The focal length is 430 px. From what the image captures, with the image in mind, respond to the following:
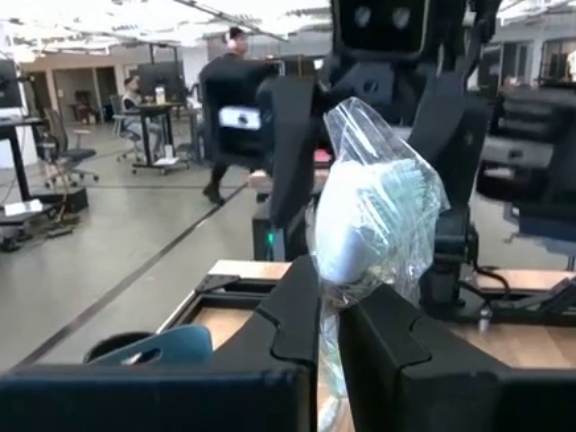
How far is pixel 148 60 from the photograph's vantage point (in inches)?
219.26

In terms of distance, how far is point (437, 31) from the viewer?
204 millimetres

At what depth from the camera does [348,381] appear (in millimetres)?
86

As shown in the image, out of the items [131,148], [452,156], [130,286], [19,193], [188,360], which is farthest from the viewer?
[131,148]

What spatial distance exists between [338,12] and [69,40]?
20.352 feet

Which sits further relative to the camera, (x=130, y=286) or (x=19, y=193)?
(x=19, y=193)

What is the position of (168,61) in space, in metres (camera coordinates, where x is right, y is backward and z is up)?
(-1.518, -5.403, 1.965)

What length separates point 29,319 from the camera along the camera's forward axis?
2523mm

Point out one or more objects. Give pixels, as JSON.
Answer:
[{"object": "person", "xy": [237, 44]}, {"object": "green wrapped toothbrush", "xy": [373, 214]}]

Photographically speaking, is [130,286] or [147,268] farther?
[147,268]

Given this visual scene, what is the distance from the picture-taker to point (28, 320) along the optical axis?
2507 millimetres

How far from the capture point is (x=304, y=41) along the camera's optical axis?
5494 mm

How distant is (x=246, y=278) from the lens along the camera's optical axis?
2.473 ft

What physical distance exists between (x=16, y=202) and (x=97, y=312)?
2.51 m

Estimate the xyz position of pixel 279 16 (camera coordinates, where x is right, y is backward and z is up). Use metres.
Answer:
(-0.108, -5.373, 2.527)

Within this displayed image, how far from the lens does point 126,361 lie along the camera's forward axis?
17.92 inches

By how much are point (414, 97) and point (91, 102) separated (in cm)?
615.6

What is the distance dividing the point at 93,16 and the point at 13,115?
2213 mm
